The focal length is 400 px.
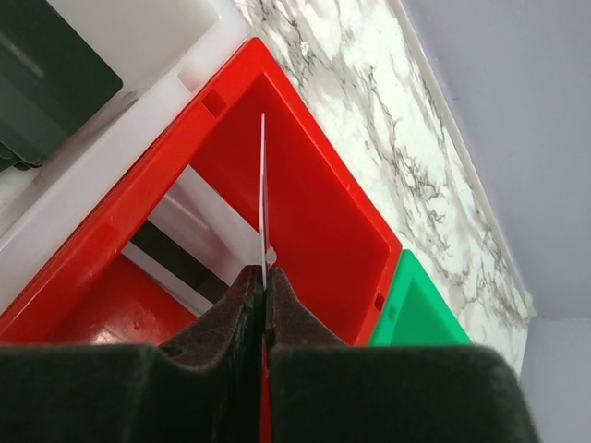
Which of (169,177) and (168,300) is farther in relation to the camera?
(168,300)

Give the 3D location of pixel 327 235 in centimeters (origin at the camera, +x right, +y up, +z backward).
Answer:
(1.5, -0.7, -19.5)

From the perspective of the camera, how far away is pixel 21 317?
0.274 feet

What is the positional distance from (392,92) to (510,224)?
28.8cm

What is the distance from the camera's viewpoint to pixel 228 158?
17.7cm

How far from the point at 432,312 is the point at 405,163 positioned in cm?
18.4

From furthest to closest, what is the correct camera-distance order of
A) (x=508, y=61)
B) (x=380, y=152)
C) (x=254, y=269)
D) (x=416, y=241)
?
(x=508, y=61) → (x=416, y=241) → (x=380, y=152) → (x=254, y=269)

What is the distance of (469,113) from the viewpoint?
456mm

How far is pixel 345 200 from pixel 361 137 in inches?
6.35

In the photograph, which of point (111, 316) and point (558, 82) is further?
point (558, 82)

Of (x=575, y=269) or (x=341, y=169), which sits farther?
(x=575, y=269)

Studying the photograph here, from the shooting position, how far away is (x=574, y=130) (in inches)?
16.42

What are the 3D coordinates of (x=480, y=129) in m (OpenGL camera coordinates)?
(0.211, 0.105, -0.464)

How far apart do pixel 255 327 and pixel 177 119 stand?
64mm

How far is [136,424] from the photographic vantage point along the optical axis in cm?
3.0

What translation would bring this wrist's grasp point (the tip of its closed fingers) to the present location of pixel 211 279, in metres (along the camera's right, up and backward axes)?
(-0.032, -0.010, -0.053)

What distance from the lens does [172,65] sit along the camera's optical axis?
0.119m

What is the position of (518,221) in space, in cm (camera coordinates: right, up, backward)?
(28.8, -0.1, -52.7)

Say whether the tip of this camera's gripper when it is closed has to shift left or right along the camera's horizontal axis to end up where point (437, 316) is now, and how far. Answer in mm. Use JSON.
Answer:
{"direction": "right", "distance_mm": 87}

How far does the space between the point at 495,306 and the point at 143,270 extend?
460mm

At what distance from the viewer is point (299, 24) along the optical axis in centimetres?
27.5

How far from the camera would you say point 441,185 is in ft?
1.367

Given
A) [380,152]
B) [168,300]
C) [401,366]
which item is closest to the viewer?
[401,366]

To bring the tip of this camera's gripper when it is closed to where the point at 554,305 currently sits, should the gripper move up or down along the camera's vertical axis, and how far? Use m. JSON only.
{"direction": "down", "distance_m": 0.103}

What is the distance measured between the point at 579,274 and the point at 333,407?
0.636m

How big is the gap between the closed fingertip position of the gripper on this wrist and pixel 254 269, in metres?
0.011

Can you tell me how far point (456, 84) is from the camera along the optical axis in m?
0.440
